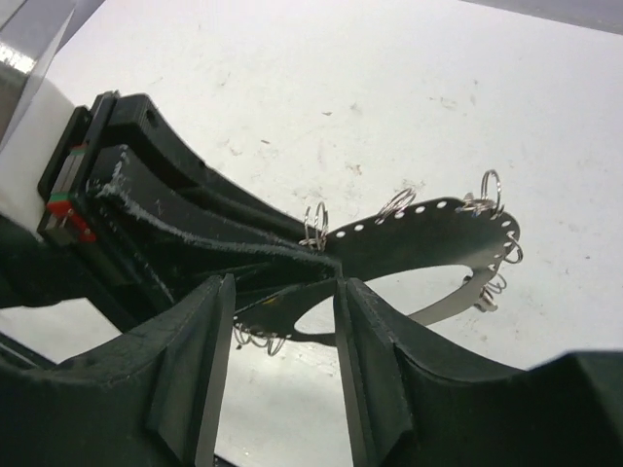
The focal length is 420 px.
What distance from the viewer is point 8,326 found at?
0.454 meters

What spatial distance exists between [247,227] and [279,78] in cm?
47.1

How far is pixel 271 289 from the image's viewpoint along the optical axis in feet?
0.673

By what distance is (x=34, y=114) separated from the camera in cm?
13.6

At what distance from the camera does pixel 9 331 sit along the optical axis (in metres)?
0.451

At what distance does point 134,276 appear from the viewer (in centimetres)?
16.2

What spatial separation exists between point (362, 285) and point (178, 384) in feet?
0.207

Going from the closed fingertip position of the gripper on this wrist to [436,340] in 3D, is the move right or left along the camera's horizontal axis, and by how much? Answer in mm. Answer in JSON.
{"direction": "right", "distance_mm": 36}

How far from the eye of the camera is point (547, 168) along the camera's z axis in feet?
1.692

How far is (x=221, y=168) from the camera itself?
0.535 m

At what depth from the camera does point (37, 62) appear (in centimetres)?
10.5

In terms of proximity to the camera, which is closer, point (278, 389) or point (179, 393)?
point (179, 393)

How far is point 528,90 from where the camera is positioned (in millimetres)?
570

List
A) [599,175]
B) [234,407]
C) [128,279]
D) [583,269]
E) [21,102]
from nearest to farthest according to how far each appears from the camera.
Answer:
[21,102] < [128,279] < [234,407] < [583,269] < [599,175]

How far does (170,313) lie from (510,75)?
61.5 cm

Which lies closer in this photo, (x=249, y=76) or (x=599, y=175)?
(x=599, y=175)

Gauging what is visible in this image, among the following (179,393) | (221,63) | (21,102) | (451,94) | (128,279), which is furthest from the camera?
(221,63)

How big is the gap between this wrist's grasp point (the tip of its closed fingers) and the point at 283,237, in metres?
0.053

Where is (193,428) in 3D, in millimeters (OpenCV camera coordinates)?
(-28, 46, 98)

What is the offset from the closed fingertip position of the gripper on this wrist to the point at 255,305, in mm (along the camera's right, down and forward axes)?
(-18, 18, 66)

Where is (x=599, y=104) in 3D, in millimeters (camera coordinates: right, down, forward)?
(368, -165, 555)

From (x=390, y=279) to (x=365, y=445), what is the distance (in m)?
0.365

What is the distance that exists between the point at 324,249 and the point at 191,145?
40.3 centimetres

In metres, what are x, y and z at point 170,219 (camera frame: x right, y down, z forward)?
(-0.052, -0.005, 0.154)

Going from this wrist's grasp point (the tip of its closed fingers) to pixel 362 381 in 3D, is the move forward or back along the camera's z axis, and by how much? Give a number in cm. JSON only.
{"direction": "back", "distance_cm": 4.1}

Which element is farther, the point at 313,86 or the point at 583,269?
the point at 313,86

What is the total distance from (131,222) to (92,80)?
0.585m
